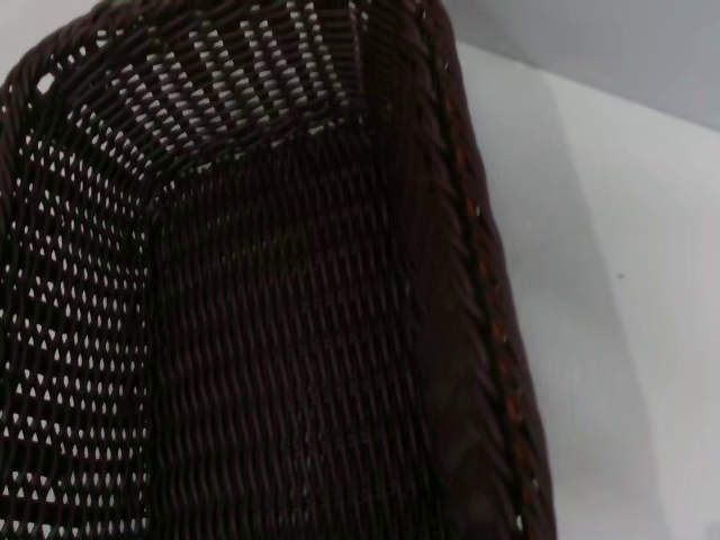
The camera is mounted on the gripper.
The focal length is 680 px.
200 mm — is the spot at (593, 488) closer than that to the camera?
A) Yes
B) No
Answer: B)
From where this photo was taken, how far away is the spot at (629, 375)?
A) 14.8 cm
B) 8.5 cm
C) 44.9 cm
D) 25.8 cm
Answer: D)
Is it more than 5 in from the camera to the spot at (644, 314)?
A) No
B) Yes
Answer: B)
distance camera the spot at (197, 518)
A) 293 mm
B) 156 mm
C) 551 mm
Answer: A)
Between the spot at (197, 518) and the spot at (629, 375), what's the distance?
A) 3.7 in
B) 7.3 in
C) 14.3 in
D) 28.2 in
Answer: B)
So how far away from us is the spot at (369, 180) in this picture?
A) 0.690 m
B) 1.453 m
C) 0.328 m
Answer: C)
